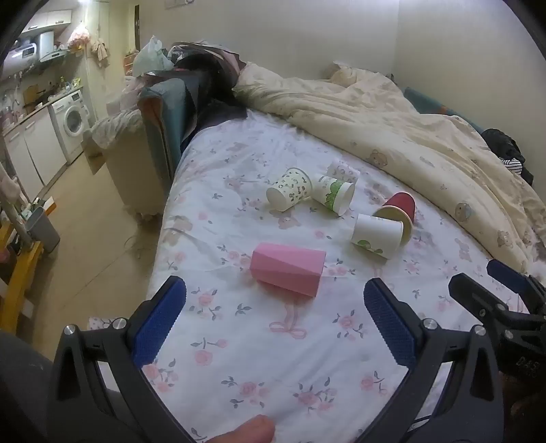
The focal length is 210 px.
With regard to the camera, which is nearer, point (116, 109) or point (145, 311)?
point (145, 311)

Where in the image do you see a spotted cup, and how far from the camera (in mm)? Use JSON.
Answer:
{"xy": [289, 192], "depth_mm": 381}

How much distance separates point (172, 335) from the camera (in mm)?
210

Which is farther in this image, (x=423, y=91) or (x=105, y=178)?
(x=105, y=178)

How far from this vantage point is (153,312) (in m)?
0.072

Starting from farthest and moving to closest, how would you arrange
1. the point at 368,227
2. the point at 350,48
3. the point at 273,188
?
the point at 350,48
the point at 273,188
the point at 368,227

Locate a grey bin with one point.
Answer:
(42,228)

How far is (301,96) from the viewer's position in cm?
75.4

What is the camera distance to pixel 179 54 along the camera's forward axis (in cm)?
81.4

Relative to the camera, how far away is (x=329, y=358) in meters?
0.218

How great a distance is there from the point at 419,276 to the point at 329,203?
0.753ft

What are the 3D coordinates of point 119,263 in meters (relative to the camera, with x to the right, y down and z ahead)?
(-0.743, 0.218, 0.793)

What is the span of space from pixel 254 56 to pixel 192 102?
107.3 cm

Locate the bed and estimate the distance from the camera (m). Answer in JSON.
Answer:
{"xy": [259, 344], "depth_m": 0.227}

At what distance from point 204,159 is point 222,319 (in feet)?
1.273

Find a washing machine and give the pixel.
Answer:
(73, 120)

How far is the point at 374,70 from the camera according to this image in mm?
1262

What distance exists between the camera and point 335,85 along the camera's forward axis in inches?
42.65

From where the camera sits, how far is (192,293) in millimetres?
261

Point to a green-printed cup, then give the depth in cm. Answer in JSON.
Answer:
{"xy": [333, 194], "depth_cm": 38.9}

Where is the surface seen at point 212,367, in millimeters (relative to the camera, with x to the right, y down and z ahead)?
(-71, 172, 191)

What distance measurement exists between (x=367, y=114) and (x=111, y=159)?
1.078 m
